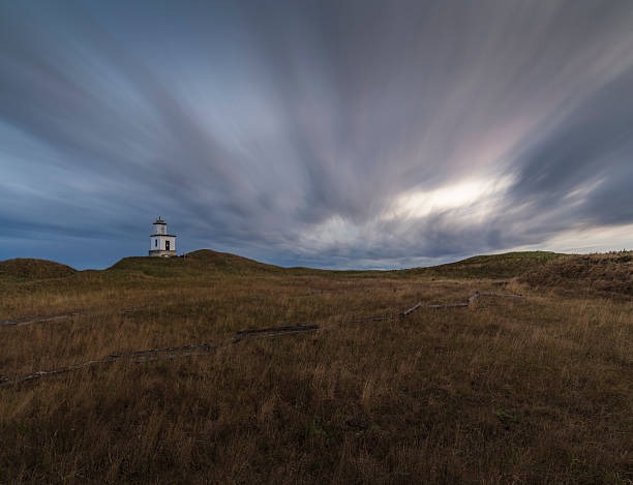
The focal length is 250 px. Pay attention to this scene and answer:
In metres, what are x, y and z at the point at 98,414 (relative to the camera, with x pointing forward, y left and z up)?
(4.25, 3.72, -2.93)

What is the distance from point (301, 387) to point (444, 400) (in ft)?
9.20

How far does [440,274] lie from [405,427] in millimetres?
51108

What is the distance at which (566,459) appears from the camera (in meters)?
3.44

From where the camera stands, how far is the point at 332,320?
10414 millimetres

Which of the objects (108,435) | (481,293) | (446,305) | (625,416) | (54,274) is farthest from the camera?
(54,274)

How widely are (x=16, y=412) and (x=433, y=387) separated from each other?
24.3 ft

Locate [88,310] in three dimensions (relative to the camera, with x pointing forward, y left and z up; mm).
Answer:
(12750, 11699, -3502)

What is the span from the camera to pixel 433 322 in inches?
391

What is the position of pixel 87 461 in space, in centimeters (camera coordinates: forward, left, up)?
(322, 297, -284)

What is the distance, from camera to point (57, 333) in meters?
8.70

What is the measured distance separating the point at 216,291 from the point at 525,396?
1933cm

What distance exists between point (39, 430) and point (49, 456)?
3.38 ft

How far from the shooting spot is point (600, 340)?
321 inches

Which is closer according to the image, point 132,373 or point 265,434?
point 265,434

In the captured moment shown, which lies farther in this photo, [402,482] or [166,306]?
[166,306]

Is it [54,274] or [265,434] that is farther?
[54,274]

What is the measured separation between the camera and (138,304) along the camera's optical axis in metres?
14.3

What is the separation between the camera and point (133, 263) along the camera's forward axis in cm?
4581

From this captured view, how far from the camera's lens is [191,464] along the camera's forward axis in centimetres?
323

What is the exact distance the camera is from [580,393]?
5.11 meters

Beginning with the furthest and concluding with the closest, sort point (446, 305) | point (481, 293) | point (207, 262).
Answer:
point (207, 262), point (481, 293), point (446, 305)

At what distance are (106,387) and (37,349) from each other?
15.3 ft
